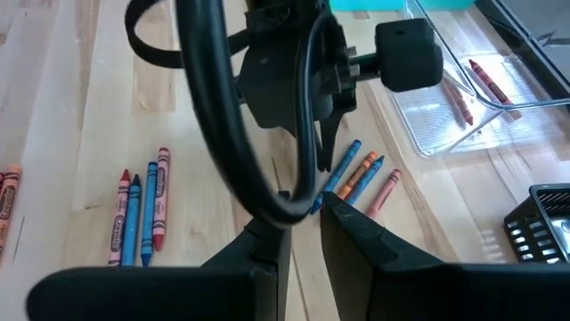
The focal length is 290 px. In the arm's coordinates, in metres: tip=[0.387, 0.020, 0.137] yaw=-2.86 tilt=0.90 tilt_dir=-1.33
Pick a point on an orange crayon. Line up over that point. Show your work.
Orange crayon: pixel (345, 190)
Where the gripper would land: (286, 275)
Gap right in the image ~ 0.052 m
Gap up in the image ~ 0.072 m
Image right, in the arm's axes = (cos(yaw), sin(yaw)) = (cos(-2.86), sin(-2.86)) = (-0.961, -0.278)
Image up, in the arm's axes = (-sin(yaw), cos(yaw)) = (0.278, -0.961)
Move = gap right * image right + gap up * image up = 0.052 * (-0.961, -0.278) + 0.072 * (0.278, -0.961) = (-0.030, -0.084) m
New position = tip + move = (0.387, 0.020) + (-0.030, -0.084) = (0.357, -0.064) m
Length of the move = sqrt((-0.030)**2 + (-0.084)**2) = 0.089 m
Lined up before moving (within 0.02 m)? 0.089 >= 0.02, so no
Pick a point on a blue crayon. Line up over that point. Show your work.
Blue crayon: pixel (349, 155)
Where the gripper would land: (286, 275)
Gap right in the image ~ 0.061 m
Gap up in the image ~ 0.110 m
Image right, in the arm's axes = (cos(yaw), sin(yaw)) = (cos(-2.86), sin(-2.86)) = (-0.961, -0.278)
Image up, in the arm's axes = (-sin(yaw), cos(yaw)) = (0.278, -0.961)
Move = gap right * image right + gap up * image up = 0.061 * (-0.961, -0.278) + 0.110 * (0.278, -0.961) = (-0.028, -0.123) m
New position = tip + move = (0.387, 0.020) + (-0.028, -0.123) = (0.359, -0.103) m
Length of the move = sqrt((-0.028)**2 + (-0.123)**2) = 0.126 m
Lined up before moving (within 0.02 m)? 0.126 >= 0.02, so no
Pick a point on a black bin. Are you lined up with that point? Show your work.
Black bin: pixel (537, 222)
Where the gripper would land: (286, 275)
Gap right in the image ~ 0.198 m
Gap up in the image ~ 0.035 m
Image right, in the arm's axes = (cos(yaw), sin(yaw)) = (cos(-2.86), sin(-2.86)) = (-0.961, -0.278)
Image up, in the arm's axes = (-sin(yaw), cos(yaw)) = (0.278, -0.961)
Move = gap right * image right + gap up * image up = 0.198 * (-0.961, -0.278) + 0.035 * (0.278, -0.961) = (-0.181, -0.089) m
New position = tip + move = (0.387, 0.020) + (-0.181, -0.089) = (0.206, -0.069) m
Length of the move = sqrt((-0.181)**2 + (-0.089)**2) = 0.202 m
Lined up (within 0.02 m)? 0.202 >= 0.02, so no
